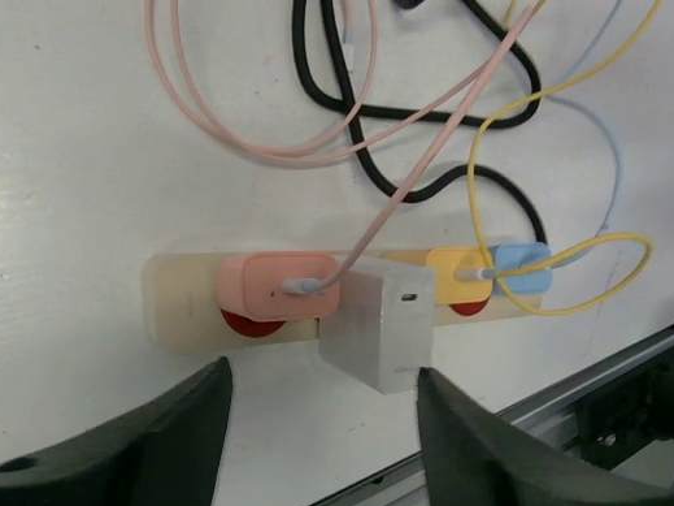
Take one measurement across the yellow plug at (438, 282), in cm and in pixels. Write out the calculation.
True span: about 2.6 cm
Opposite edges: (436, 249), (440, 303)
Span in pixels = sqrt((440 - 436)^2 + (303 - 249)^2) = 54 px
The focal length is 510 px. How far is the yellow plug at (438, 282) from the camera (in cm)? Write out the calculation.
Distance from the camera = focal length * true span / span in pixels = 510 * 2.6 / 54 = 24.6 cm
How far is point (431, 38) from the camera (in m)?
0.321
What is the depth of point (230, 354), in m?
0.272
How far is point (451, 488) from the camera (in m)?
0.099
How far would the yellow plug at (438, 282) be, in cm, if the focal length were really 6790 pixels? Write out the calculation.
Distance from the camera = focal length * true span / span in pixels = 6790 * 2.6 / 54 = 326.9 cm
